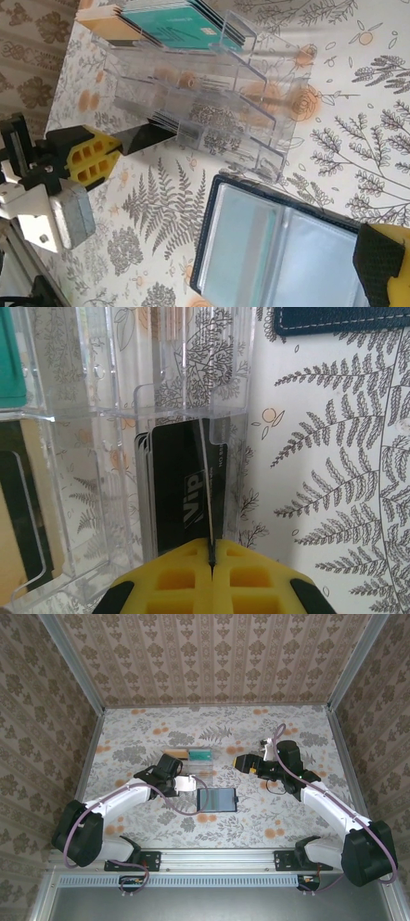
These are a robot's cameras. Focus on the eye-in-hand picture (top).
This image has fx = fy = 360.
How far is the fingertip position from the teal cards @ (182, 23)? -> Around 17.8 centimeters to the teal cards @ (182, 23).
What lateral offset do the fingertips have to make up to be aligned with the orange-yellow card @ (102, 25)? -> 6.3 centimeters to the left.
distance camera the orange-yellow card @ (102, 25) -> Close to 32.2 centimeters.
